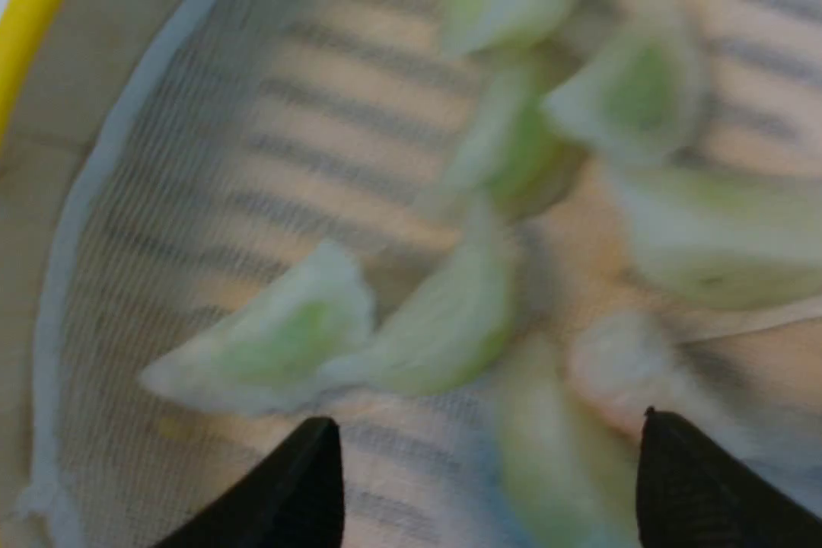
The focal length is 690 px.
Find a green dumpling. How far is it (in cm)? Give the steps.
Position in the image: (550, 448)
Edges: (498, 451), (619, 436)
Apparent size = sqrt((619 - 498)^2 + (451 - 436)^2) = 122 px
True size ≈ 2.5 cm
Depth = focal length * true size / apparent size = 690 * 2.5 / 122 = 14.1 cm
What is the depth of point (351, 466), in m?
0.149
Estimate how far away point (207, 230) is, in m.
0.148
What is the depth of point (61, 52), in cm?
11.9
